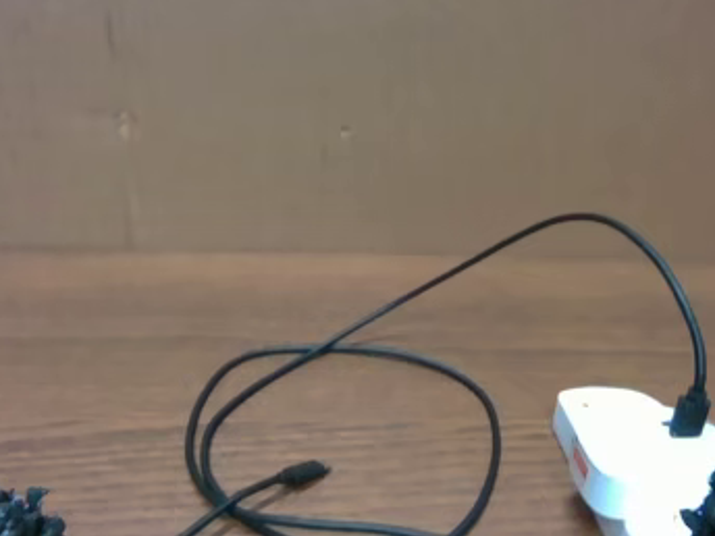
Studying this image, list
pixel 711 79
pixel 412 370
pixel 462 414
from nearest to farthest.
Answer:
pixel 462 414, pixel 412 370, pixel 711 79

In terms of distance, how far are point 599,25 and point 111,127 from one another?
427 mm

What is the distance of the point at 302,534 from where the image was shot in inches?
12.77

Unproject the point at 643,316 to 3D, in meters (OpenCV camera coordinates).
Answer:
(0.230, 0.039, 0.538)

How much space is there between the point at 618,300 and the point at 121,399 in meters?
0.397

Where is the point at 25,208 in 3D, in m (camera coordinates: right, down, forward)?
(-0.303, -0.054, 0.620)

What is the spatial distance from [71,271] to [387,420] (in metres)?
0.334

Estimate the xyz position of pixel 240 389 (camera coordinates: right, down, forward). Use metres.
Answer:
(-0.075, 0.078, 0.433)

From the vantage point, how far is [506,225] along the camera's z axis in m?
0.634

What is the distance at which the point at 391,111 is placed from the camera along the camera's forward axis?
0.590 m

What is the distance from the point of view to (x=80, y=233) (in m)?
0.631

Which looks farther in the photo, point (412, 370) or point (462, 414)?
point (412, 370)

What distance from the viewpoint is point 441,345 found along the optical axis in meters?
0.489

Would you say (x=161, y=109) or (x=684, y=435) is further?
(x=161, y=109)

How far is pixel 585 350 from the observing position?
1.601 ft

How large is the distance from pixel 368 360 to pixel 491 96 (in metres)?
0.267

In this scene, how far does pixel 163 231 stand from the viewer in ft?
2.069

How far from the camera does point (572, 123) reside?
1.960 ft

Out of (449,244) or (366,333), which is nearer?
(366,333)

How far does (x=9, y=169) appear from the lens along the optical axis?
60.5 centimetres

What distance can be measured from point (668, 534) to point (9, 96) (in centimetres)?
58.4

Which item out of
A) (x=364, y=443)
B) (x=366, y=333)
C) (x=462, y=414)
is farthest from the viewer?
(x=366, y=333)

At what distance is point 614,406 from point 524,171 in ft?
0.955
